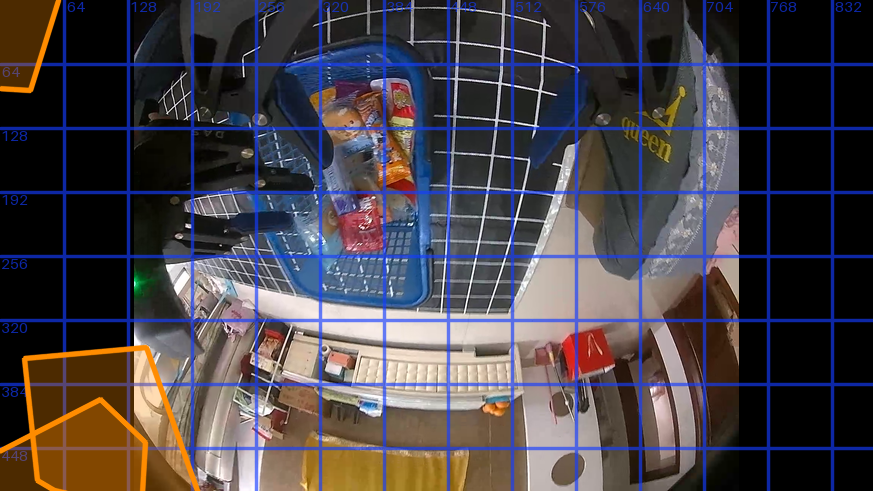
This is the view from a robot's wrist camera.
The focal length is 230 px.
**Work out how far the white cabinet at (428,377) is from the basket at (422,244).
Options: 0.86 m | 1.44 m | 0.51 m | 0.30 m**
1.44 m

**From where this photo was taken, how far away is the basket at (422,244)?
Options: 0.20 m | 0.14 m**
0.20 m

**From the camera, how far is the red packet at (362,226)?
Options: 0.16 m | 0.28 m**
0.28 m

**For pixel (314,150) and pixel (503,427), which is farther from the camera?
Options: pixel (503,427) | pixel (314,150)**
pixel (503,427)

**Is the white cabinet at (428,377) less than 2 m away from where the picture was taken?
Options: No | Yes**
Yes

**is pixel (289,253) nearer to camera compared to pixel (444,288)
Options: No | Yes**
Yes

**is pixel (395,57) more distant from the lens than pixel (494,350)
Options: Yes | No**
No

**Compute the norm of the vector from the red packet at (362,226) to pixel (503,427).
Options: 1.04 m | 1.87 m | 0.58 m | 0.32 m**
1.87 m

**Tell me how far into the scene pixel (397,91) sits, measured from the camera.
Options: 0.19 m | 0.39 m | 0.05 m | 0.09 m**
0.19 m

